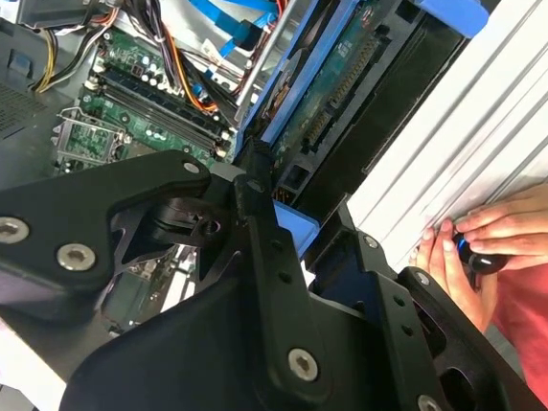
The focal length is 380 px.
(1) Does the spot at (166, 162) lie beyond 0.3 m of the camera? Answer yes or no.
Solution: no
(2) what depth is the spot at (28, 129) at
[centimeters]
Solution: 34.2
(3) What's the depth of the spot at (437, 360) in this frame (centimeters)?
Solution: 10.6
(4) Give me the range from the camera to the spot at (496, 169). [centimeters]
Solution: 45.8
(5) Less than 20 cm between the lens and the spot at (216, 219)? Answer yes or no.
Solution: yes
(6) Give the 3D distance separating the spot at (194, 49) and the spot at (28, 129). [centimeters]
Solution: 18.0
